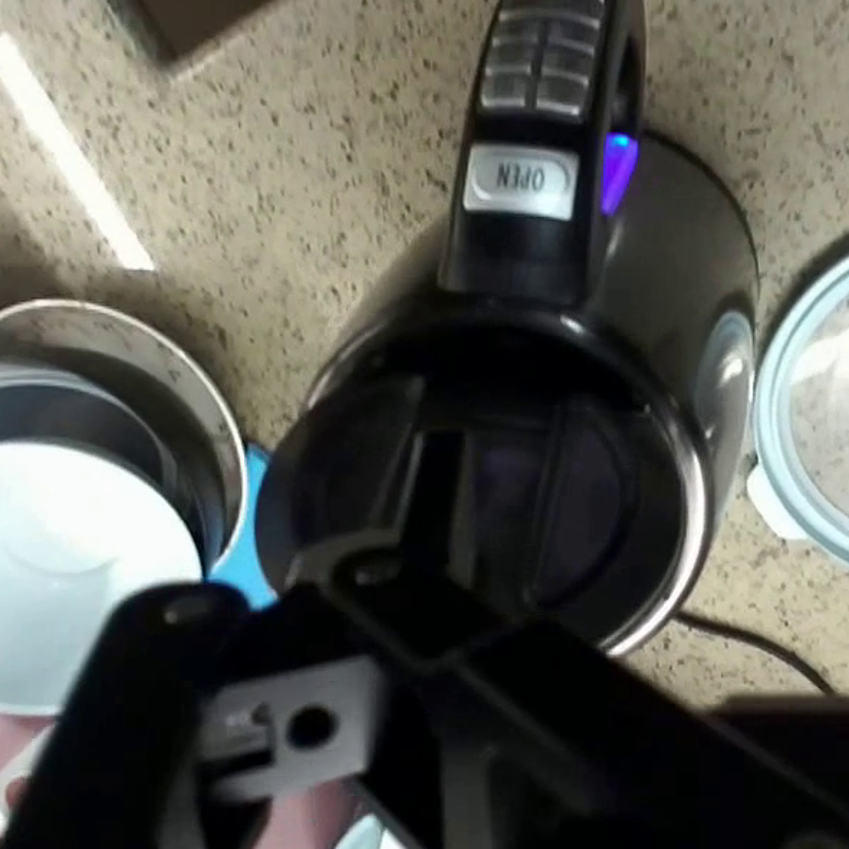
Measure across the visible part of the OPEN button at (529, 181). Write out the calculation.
Real size ≈ 3.0 cm
Edge pixels: (465, 176), (575, 186)
Size in pixels = √((575 - 465)² + (186 - 176)²) = 110 px
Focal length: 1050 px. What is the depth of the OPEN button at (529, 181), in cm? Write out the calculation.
Depth = focal length · real size / size in pixels = 1050 · 3.0 / 110 = 28.6 cm
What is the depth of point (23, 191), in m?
0.547
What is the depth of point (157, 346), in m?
0.542
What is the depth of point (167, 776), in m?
0.086
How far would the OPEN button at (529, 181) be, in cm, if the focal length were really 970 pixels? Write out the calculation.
Depth = focal length · real size / size in pixels = 970 · 3.0 / 110 = 26.5 cm
